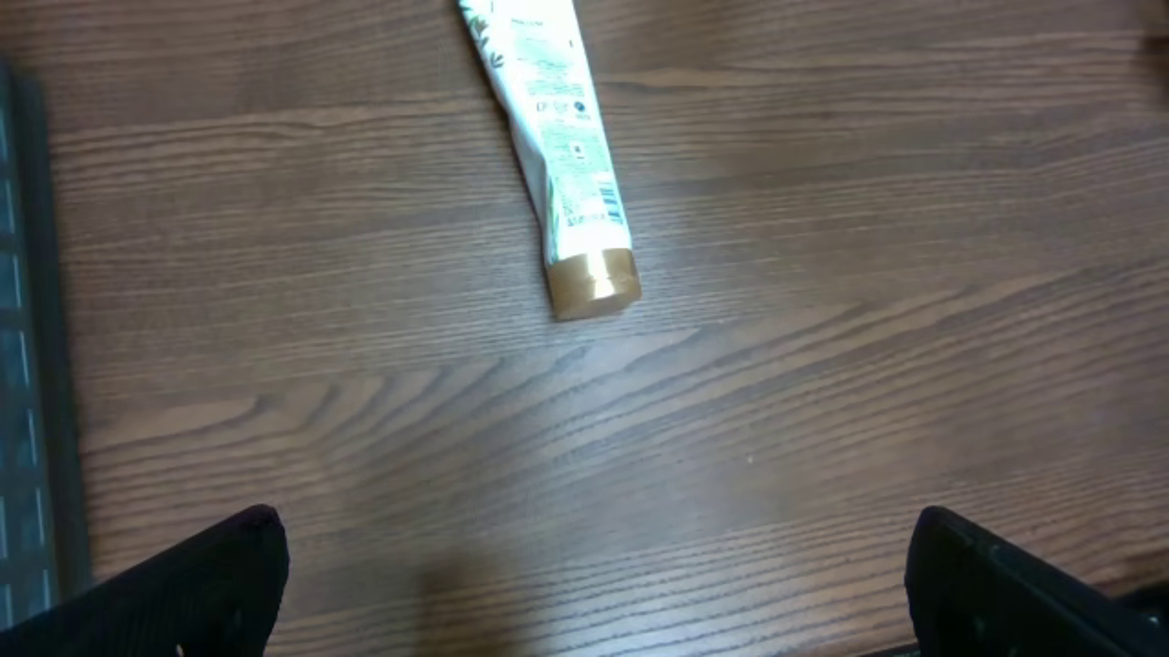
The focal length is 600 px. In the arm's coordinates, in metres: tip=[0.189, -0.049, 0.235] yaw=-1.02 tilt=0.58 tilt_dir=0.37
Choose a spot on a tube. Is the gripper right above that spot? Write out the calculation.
Tube: at (525, 30)
Where the gripper would land: (533, 438)
Gap right in the picture ≈ -0.011 m
Gap up in the picture ≈ 0.229 m
Picture right, in the arm's axes = (cos(yaw), sin(yaw)) = (cos(-1.02), sin(-1.02)) = (0.523, -0.852)
Picture up, in the arm's axes = (-sin(yaw), cos(yaw)) = (0.852, 0.523)
Move = gap right × picture right + gap up × picture up = -0.011 × (0.523, -0.852) + 0.229 × (0.852, 0.523) = (0.189, 0.129) m
Goal = tip + move = (0.189, -0.049) + (0.189, 0.129) = (0.378, 0.080) m
Length of the move = √(0.189² + 0.129²) = 0.229 m
Lined up (within 0.02 m)? 0.229 ≥ 0.02, so no
